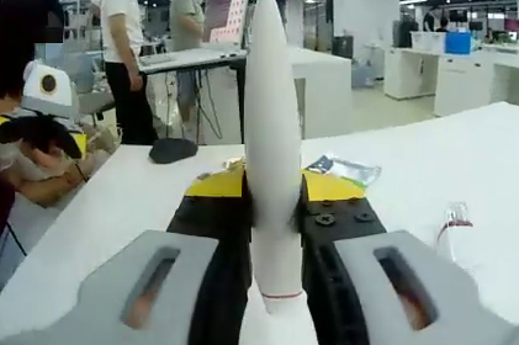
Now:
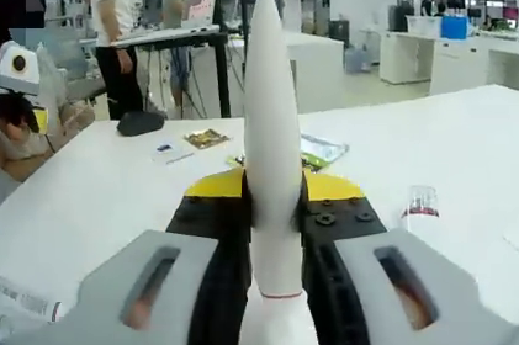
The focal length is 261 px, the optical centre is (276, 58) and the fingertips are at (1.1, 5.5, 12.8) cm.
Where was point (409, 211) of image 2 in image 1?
[448, 225]
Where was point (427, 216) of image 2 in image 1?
[461, 227]
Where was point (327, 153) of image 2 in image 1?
[363, 176]
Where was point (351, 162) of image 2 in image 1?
[383, 183]
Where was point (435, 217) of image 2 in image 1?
[469, 227]
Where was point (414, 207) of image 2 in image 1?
[451, 221]
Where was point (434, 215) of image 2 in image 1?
[468, 225]
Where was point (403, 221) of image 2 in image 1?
[441, 232]
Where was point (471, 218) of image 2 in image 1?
[492, 226]
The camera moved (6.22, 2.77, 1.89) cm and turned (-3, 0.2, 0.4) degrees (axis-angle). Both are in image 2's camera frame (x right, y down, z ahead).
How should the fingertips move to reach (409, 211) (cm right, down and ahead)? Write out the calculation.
In image 1: (448, 225)
Lens distortion: too large to triangulate
Estimated depth ≈ 18.0 cm
Right of the camera ≈ 11.8 cm
Down from the camera ≈ 13.5 cm
Offset = (right, down, depth) - fingertips = (11.8, 13.5, 18.0) - (1.1, 5.5, 12.8) = (10.7, 8.0, 5.2) cm
Between the fingers? no
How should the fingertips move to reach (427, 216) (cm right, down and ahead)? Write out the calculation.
In image 1: (461, 227)
Lens distortion: too large to triangulate
Estimated depth ≈ 16.6 cm
Right of the camera ≈ 12.9 cm
Down from the camera ≈ 13.5 cm
Offset = (right, down, depth) - fingertips = (12.9, 13.5, 16.6) - (1.1, 5.5, 12.8) = (11.8, 8.0, 3.8) cm
Between the fingers? no
